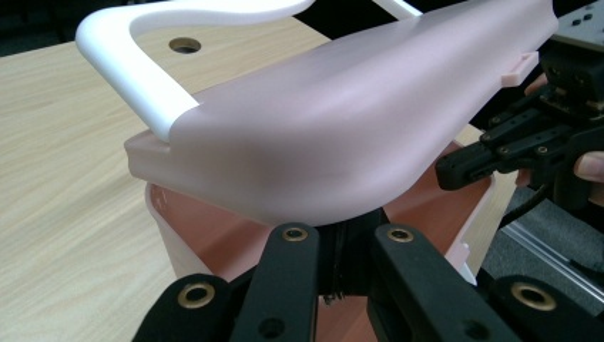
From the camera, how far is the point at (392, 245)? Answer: Roughly 69 millimetres.
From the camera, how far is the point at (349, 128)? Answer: Roughly 78 millimetres.
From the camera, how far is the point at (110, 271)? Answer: Roughly 259 millimetres.
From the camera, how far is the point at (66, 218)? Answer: Roughly 279 millimetres.
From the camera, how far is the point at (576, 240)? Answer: Roughly 1289 millimetres.
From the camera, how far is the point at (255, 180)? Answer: Roughly 85 millimetres.
